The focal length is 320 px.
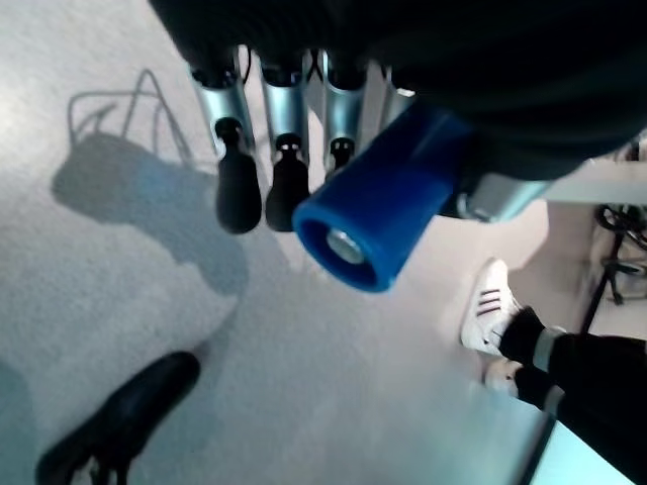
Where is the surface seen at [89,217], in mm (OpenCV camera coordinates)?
(-274, -46, 365)

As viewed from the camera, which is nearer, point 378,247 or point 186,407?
point 378,247

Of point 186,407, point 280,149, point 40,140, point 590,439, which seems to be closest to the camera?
point 280,149

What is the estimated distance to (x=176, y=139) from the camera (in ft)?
1.338

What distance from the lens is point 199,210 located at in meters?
0.436

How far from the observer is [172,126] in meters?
0.403

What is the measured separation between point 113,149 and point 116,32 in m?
0.128

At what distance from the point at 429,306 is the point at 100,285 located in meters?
0.638

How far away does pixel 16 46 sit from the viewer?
310 millimetres

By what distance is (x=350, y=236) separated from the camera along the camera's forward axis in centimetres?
7.5

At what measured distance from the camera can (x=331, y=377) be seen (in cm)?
59.9

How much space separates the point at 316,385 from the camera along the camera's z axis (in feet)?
1.900

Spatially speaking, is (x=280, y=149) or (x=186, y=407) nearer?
(x=280, y=149)

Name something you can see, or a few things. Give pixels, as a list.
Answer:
- blue grip (383, 201)

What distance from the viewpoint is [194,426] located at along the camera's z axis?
17.91 inches

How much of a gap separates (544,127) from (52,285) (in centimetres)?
45.7

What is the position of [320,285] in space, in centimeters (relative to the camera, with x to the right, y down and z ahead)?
(-1.7, 4.8, 56.9)

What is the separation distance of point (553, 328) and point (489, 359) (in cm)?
26.9
